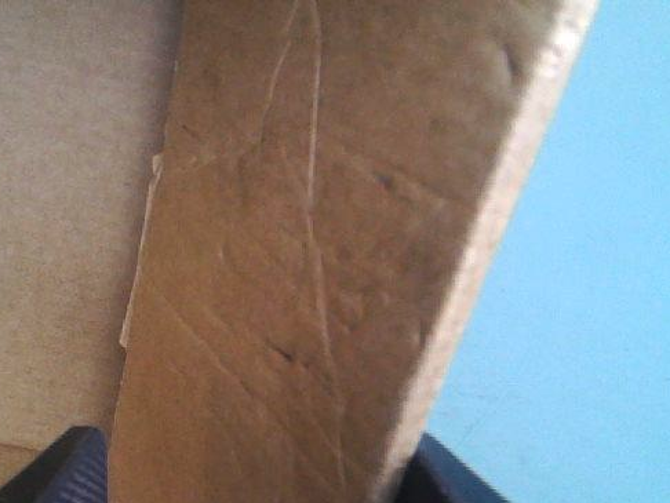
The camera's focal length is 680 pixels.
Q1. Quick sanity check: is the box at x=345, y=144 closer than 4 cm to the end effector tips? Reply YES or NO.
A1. NO

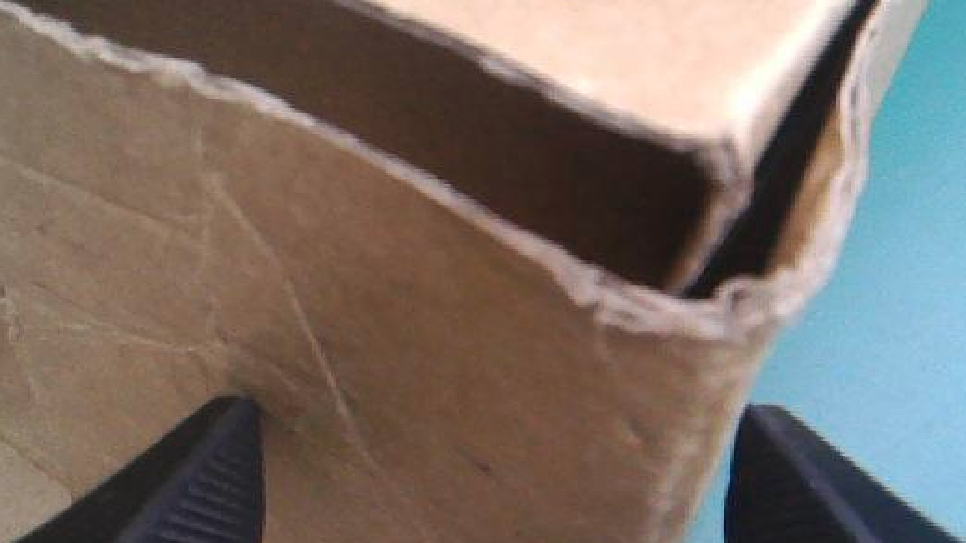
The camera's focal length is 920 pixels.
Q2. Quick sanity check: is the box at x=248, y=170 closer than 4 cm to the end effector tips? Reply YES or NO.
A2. NO

